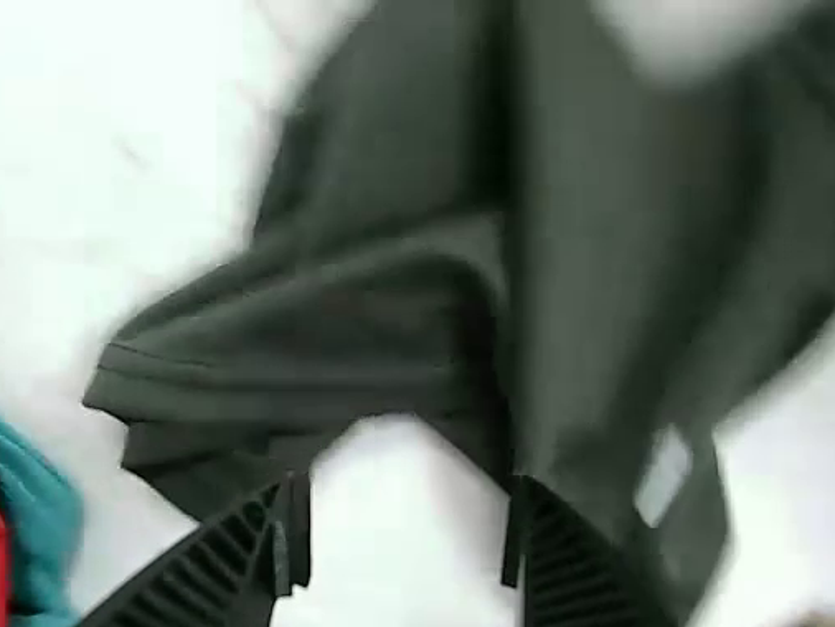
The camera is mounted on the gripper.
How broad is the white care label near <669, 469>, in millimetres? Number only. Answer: 11
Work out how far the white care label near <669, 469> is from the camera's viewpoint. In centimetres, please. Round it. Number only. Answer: 21
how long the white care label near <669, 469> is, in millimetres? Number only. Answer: 27
